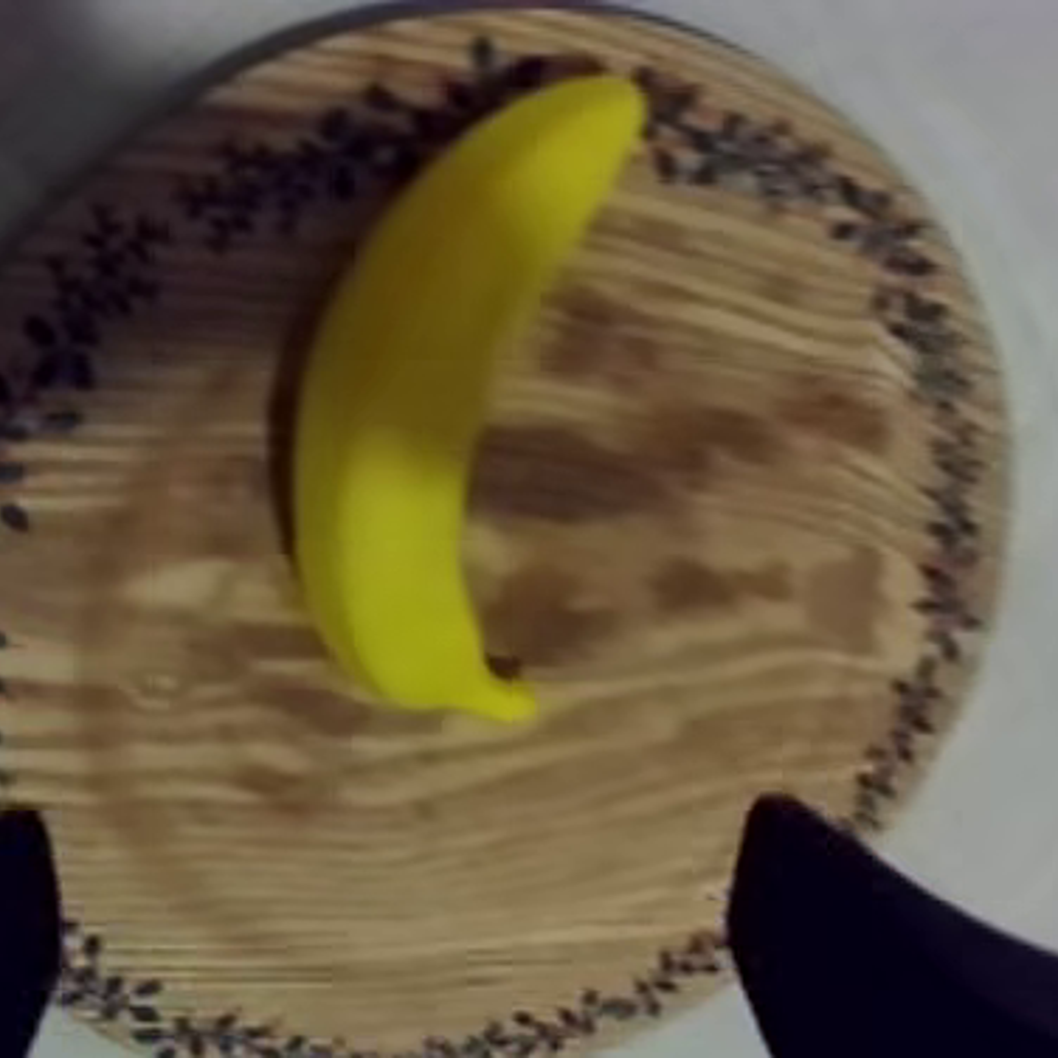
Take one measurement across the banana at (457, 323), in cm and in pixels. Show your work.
Physical size ≈ 13.0 cm
Edge pixels: (387, 701), (498, 109)
Size in pixels = √((498 − 387)² + (701 − 109)²) = 602 px
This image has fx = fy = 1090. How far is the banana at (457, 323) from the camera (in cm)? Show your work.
Distance from the camera = focal length × physical size / size in pixels = 1090 × 13.0 / 602 = 23.5 cm
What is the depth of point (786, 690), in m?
0.29
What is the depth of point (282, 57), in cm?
19.7
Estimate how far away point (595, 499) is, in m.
0.26
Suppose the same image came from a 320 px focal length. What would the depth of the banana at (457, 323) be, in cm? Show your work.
Distance from the camera = focal length × physical size / size in pixels = 320 × 13.0 / 602 = 6.9 cm
